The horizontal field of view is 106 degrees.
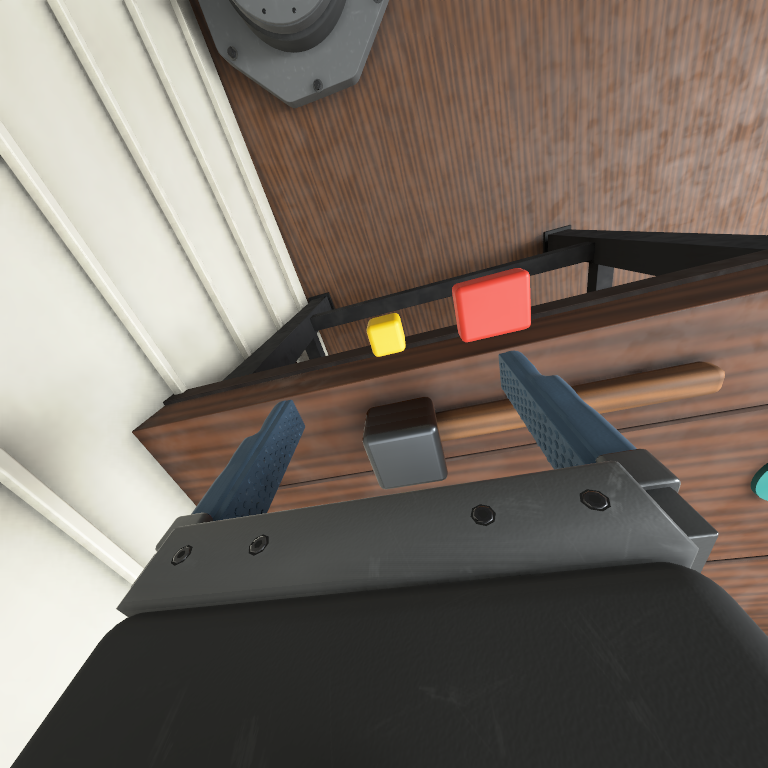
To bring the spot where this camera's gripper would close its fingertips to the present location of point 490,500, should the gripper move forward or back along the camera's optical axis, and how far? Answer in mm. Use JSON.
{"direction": "back", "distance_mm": 95}

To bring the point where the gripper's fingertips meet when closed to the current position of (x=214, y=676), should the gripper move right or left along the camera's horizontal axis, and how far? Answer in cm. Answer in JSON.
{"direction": "left", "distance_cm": 3.2}

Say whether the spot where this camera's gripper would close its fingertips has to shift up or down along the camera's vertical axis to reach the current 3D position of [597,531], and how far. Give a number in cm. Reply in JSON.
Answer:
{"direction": "down", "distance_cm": 2.1}

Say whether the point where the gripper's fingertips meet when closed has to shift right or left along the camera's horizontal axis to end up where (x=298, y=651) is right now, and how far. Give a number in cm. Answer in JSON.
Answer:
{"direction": "left", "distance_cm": 1.9}

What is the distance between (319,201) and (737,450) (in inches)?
41.52

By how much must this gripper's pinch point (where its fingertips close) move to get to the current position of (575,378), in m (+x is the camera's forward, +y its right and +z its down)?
(0.142, 0.194, -0.011)

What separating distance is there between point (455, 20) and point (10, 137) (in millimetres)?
940

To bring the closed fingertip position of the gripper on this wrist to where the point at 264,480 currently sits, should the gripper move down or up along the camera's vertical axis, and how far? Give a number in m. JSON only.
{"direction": "down", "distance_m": 0.035}

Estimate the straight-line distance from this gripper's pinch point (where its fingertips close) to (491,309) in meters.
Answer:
0.139

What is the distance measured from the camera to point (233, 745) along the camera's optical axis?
0.125 feet

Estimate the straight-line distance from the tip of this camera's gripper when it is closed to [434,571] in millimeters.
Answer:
108

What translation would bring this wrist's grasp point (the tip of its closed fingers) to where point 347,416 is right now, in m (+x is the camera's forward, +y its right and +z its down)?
(0.177, -0.048, 0.033)

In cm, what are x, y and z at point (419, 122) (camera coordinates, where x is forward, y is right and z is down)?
(79.1, 9.9, -72.6)

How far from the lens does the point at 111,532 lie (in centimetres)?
31.5

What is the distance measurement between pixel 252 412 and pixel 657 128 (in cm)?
124.3

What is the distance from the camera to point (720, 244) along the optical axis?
1.407 feet

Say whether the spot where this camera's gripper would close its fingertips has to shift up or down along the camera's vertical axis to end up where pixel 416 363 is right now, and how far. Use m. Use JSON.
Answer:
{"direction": "up", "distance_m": 0.027}

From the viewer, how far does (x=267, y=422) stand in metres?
0.142

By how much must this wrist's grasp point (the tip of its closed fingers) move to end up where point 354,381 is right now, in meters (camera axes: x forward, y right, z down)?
(0.156, -0.037, -0.008)

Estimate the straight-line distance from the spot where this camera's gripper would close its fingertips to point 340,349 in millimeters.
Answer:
1006
